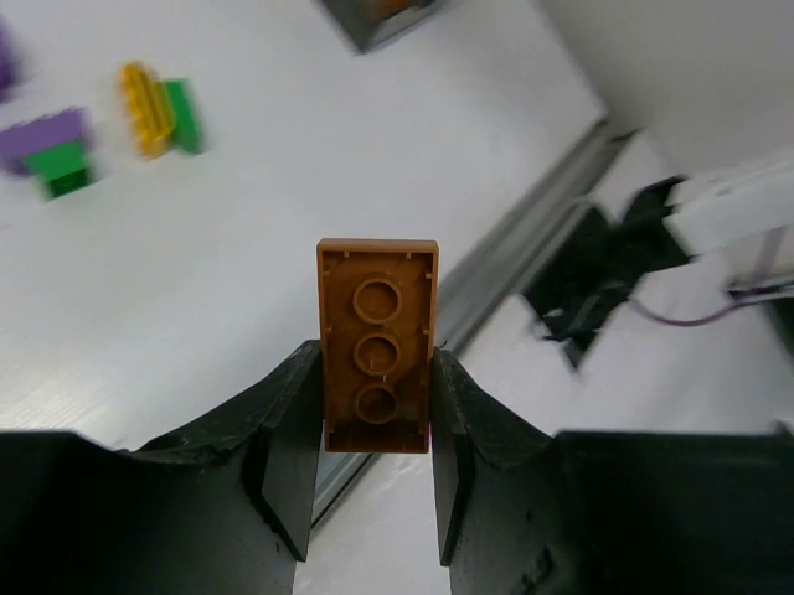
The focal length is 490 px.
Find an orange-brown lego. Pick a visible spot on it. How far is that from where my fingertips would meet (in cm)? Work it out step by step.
Where the fingertips would meet: pixel (377, 356), depth ~ 14.9 cm
Orange-brown lego: pixel (379, 284), depth ~ 13.2 cm
Forward = object depth - fingertip depth = 13.2 - 14.9 = -1.7 cm
Right of the fingertips ~ 0.1 cm
Down from the fingertips ~ -2.1 cm
Straight-line distance = sqrt(forward**2 + right**2 + down**2) = sqrt((-1.7)**2 + 0.1**2 + (-2.1)**2) = 2.7 cm
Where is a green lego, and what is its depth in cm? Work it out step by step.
Position in the image: (58, 166)
Edge pixels: (51, 148), (69, 192)
Span in pixels = sqrt((69 - 51)**2 + (192 - 148)**2) = 48 px
Real span ~ 3.2 cm
Distance from the camera = focal length * real span / span in pixels = 490 * 3.2 / 48 = 32.7 cm
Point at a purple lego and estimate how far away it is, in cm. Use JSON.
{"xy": [45, 133], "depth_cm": 31.2}
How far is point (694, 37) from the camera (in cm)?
61.1
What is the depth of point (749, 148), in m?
0.645
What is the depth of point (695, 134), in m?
0.678
